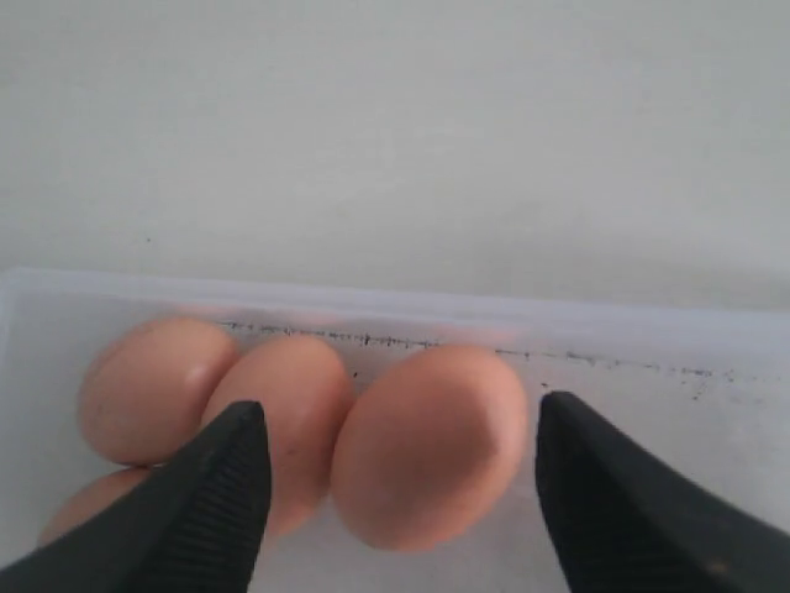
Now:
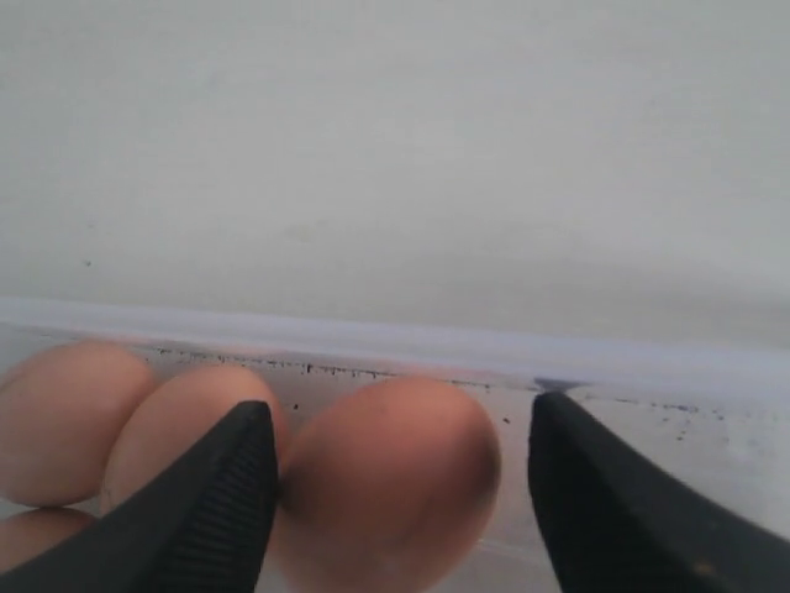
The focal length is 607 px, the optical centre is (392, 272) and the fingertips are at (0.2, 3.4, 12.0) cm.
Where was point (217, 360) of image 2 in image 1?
[284, 333]
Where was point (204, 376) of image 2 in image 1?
[276, 348]
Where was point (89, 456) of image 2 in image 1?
[179, 420]
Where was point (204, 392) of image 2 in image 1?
[274, 363]
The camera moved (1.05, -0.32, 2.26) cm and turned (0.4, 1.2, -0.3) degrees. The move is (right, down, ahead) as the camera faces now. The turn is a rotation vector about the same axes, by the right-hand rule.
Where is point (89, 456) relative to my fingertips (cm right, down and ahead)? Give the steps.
Match in image 1: (179, 420)
Lens distortion: small
With the camera's turn undone = (179, 420) rotated by (-0.4, -1.2, 0.3) degrees = (163, 424)
Parallax in x = 163 - 89 = 74 px
Pixels from centre = 163 - 392 = -229 px
Depth = (focal length * move right - pixels from centre * move ahead) / parallax = (607 * 1.05 - (-229) * 2.26) / 74 = (637.35 - (-517.54)) / 74 = 1154.89 / 74 = 15.6 cm
Right of the camera = (x - centre x) * depth / focal length = (89 - 392) * 15.6 / 607 = -7.8 cm
Down from the camera = (y - centre y) * depth / focal length = (456 - 272) * 15.6 / 607 = 4.7 cm
From the fingertips = (right, down, depth) - fingertips = (-7.8, 4.7, 15.6) - (0.2, 3.4, 12.0) = (-8.0, 1.3, 3.6) cm
Would the fingertips close on that exact spot? no
